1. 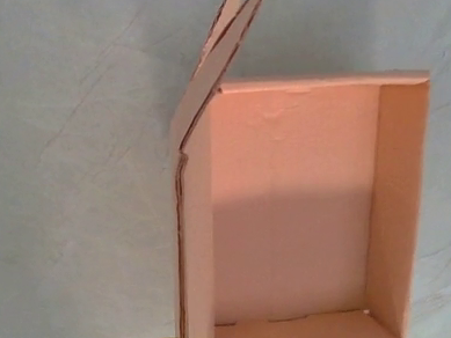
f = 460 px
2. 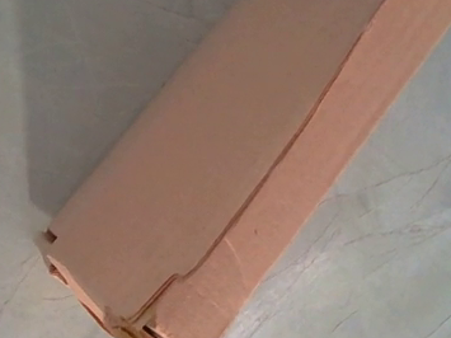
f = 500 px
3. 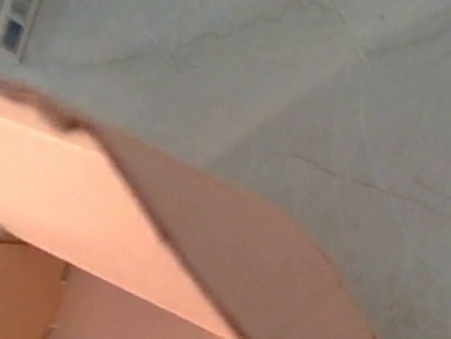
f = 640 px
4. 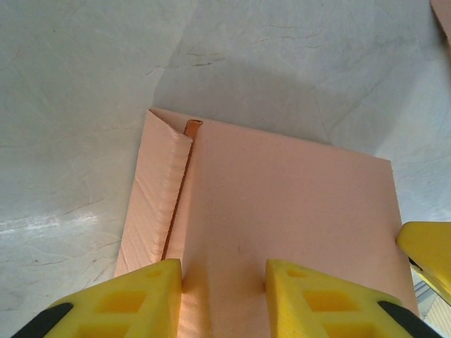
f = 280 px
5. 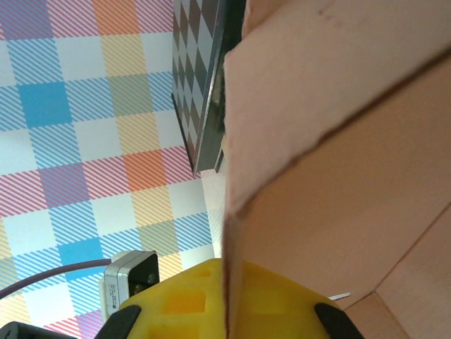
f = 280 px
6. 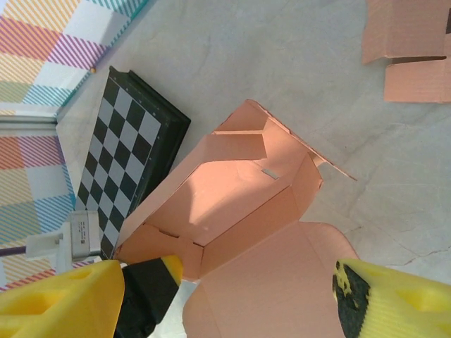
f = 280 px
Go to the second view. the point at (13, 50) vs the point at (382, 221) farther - The point at (382, 221).
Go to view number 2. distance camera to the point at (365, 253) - 25.6cm.
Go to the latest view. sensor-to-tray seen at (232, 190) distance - 26.9cm.
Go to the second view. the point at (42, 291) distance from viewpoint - 19.7cm.
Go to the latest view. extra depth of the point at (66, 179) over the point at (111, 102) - 27.3cm.
